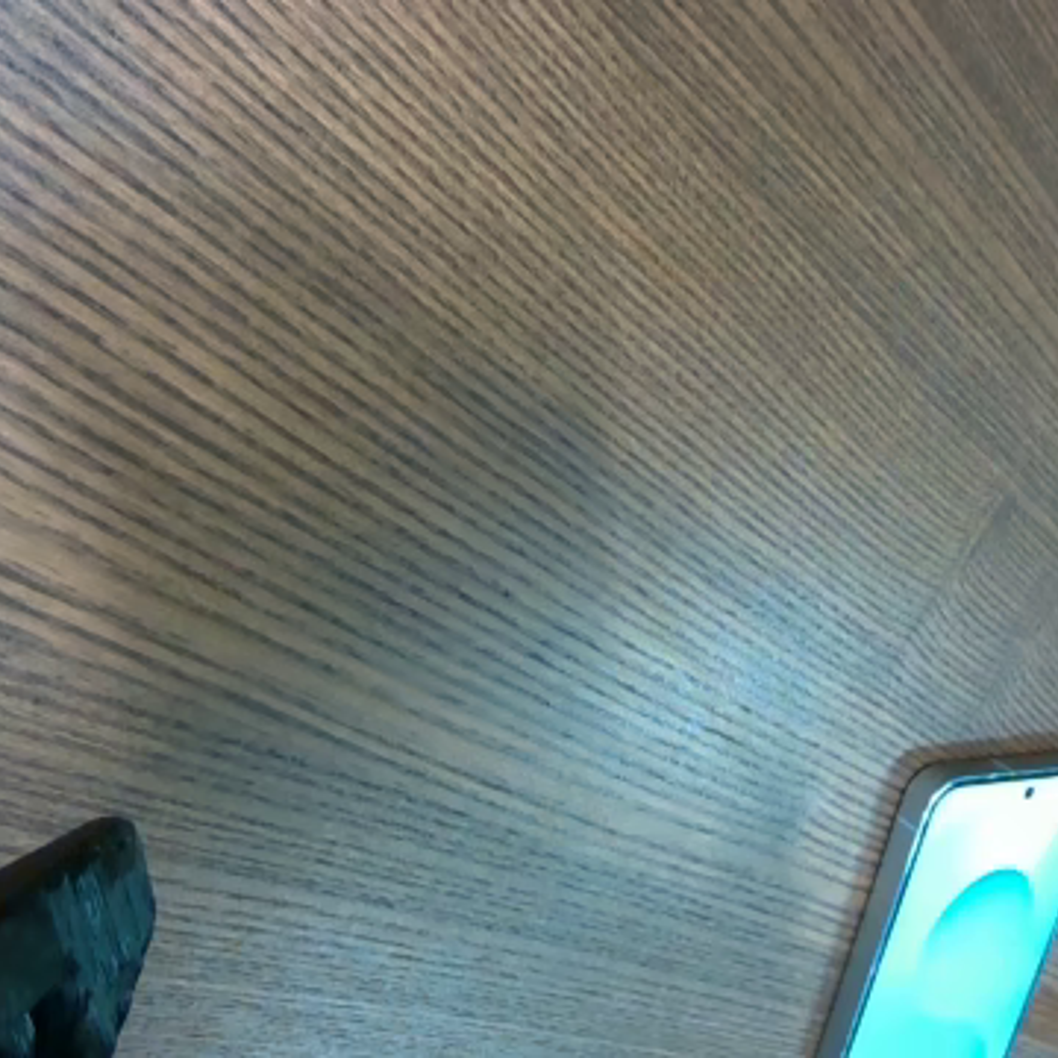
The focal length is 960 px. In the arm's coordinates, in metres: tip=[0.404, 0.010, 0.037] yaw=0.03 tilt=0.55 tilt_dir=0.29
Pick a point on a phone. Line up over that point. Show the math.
Phone: at (991, 827)
Spot straight below the gripper: (428, 662)
Offset right in the image ≈ 0.127 m
Offset up in the image ≈ -0.069 m
Image right, in the arm's axes = (cos(yaw), sin(yaw)) = (cos(0.03), sin(0.03)) = (1.000, 0.030)
Image up, in the arm's axes = (-sin(yaw), cos(yaw)) = (-0.030, 1.000)
Move = offset right * image right + offset up * image up = 0.127 * (1.000, 0.030) + (-0.069) * (-0.030, 1.000) = (0.129, -0.065) m
Target = tip + move = (0.404, 0.010) + (0.129, -0.065) = (0.533, -0.055) m
Length of the move = sqrt(0.129^2 + (-0.065)^2) = 0.144 m
Lined up before moving (within 0.02 m)? 0.144 >= 0.02, so no
